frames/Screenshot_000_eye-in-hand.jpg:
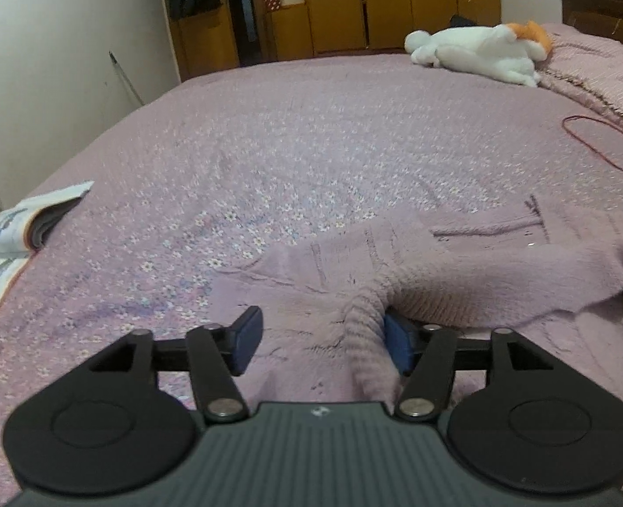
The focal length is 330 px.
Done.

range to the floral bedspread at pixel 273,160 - 43.6 cm.
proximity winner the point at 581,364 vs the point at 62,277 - The point at 581,364.
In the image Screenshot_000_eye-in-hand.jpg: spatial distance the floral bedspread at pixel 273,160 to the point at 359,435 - 41.9 cm.
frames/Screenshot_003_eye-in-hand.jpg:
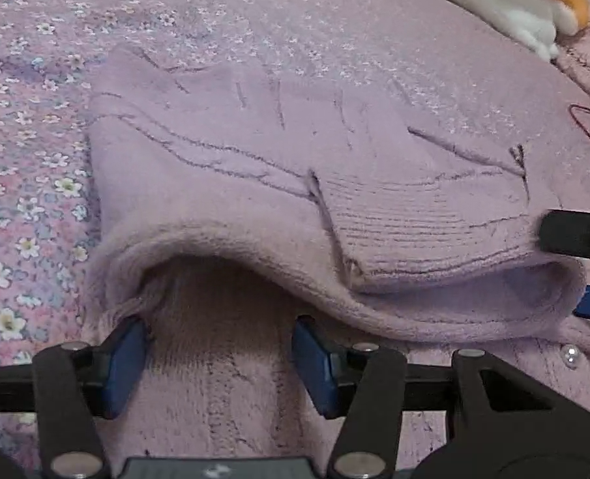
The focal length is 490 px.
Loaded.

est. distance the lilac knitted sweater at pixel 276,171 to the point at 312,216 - 3.9 cm.
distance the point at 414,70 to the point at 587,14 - 103.2 cm.
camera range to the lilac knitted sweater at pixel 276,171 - 23.2 cm.
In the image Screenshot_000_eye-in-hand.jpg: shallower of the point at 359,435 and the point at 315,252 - The point at 359,435.
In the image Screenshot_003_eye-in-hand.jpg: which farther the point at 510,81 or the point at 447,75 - The point at 510,81.
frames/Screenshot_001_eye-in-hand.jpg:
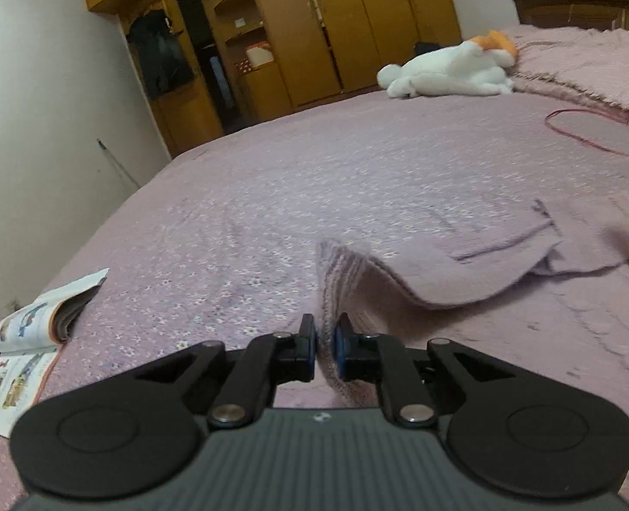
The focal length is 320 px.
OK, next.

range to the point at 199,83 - 248.9 cm.
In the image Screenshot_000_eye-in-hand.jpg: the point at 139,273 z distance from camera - 28.5 cm.
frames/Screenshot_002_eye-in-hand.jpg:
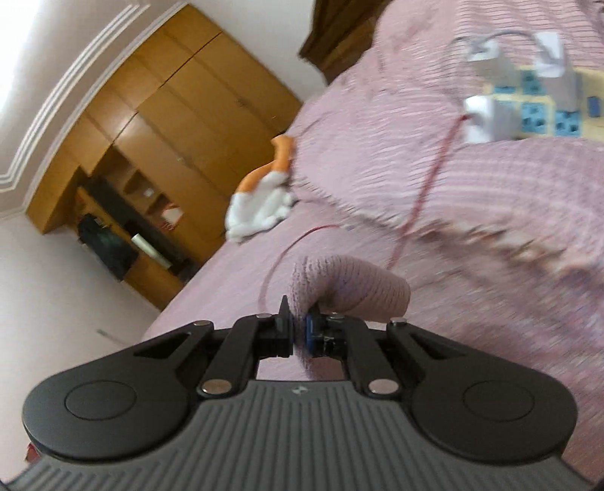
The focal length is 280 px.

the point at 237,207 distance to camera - 103.0 cm.
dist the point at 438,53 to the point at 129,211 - 356.6 cm.
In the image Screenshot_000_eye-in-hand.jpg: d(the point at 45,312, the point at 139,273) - 12.8 cm.
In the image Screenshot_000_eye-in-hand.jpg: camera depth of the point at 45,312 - 25.7 cm.
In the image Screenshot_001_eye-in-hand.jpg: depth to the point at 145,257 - 49.7 cm.
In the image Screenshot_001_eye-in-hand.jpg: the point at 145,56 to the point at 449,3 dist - 283.8 cm.
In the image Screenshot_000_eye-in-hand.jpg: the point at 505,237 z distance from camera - 26.9 cm.
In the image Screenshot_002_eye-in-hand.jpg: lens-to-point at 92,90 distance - 216.0 cm.
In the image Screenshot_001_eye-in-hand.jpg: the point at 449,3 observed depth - 207.1 cm.
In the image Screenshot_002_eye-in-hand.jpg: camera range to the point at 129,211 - 304.0 cm.
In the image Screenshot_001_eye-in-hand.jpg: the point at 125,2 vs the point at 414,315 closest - The point at 414,315.
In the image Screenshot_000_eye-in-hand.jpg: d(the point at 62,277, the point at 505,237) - 46.9 cm.
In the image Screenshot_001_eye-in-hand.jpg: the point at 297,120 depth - 113.0 cm.
